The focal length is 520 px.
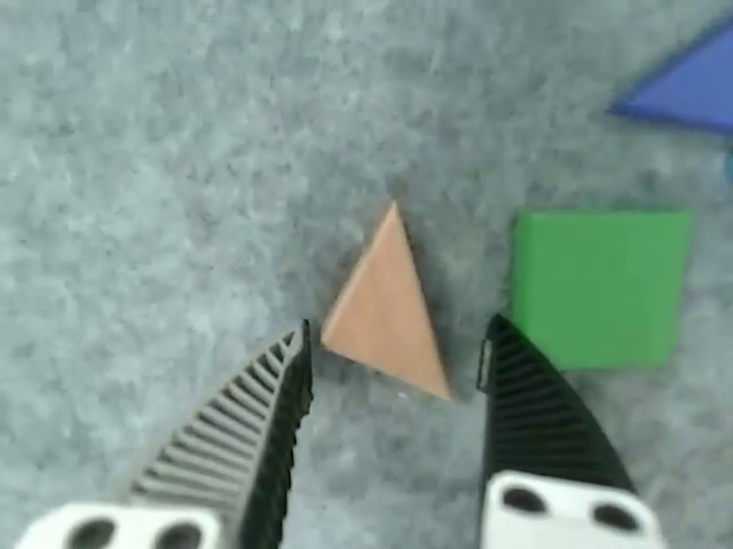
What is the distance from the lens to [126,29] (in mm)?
103

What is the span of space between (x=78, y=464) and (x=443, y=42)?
127 mm

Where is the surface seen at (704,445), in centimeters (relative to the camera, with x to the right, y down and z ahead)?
(8.8, 4.4, 13.4)

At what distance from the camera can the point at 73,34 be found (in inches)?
4.03

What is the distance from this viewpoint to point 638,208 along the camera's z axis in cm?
11.8

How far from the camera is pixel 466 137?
0.11m

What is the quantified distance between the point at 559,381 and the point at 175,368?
8.3cm

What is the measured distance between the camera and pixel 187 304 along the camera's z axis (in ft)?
0.38

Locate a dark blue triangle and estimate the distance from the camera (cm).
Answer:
(687, 86), 10.3 cm

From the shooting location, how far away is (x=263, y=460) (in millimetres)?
85

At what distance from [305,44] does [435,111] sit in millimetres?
30

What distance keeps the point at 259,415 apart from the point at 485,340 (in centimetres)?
5.1

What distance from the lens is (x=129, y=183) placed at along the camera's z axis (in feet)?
0.36

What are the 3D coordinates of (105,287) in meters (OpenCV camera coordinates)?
(-0.057, 0.003, 0.114)

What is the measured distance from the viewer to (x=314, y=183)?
11.2cm

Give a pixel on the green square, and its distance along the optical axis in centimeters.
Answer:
(598, 287), 11.2 centimeters

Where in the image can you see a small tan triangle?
(384, 310)

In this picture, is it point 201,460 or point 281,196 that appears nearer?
point 201,460

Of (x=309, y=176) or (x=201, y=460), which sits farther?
(x=309, y=176)

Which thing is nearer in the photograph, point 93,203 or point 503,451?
point 503,451
